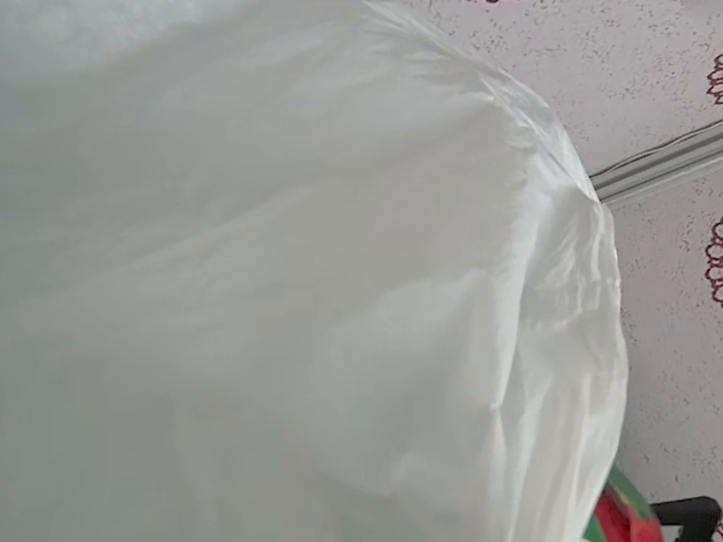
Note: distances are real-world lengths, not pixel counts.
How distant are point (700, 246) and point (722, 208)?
0.058 metres

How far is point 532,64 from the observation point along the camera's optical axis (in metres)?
0.686

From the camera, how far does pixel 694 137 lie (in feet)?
2.627

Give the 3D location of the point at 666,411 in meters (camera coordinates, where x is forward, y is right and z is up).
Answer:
(0.781, 0.422, -0.183)

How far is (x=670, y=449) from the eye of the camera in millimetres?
766

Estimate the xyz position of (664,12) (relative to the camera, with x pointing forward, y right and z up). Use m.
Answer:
(0.610, 0.322, 0.261)

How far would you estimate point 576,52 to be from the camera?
2.182 ft

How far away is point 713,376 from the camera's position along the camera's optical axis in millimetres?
745

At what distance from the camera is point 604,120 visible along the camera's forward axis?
0.776m

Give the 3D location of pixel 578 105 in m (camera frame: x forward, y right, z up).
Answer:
(0.746, 0.274, 0.198)

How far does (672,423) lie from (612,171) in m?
0.360

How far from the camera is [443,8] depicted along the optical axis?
615 millimetres

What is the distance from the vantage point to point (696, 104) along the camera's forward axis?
0.744 meters

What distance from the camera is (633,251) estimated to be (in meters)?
0.866
